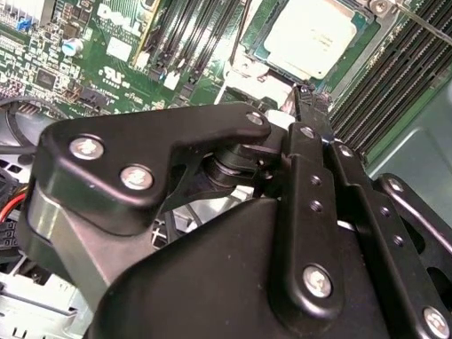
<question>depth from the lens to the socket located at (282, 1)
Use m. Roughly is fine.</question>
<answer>Estimated at 0.19 metres.</answer>
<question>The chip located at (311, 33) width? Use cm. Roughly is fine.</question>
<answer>I'd estimate 4 centimetres.</answer>
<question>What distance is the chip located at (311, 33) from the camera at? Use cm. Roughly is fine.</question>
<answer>Approximately 20 centimetres.</answer>
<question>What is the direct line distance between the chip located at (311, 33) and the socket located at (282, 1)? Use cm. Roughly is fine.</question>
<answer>It comes to 2 centimetres.</answer>
